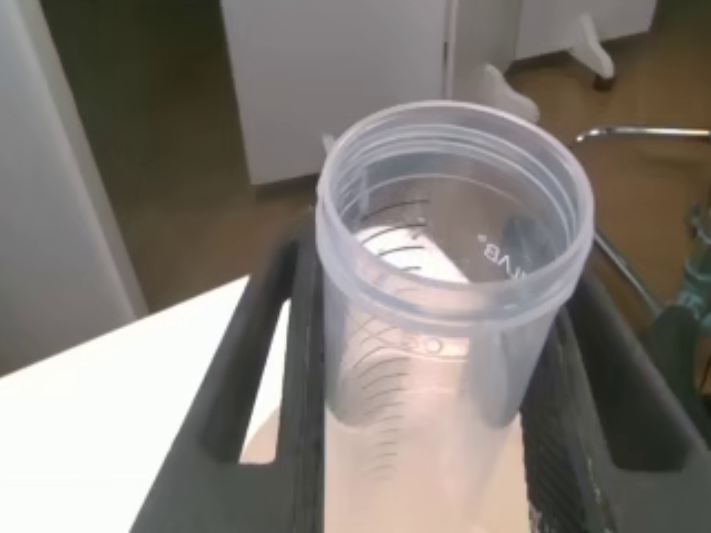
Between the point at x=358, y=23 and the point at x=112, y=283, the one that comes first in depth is the point at x=112, y=283.
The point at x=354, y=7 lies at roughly 1.25 meters from the camera.
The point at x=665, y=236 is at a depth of 1.31 meters.
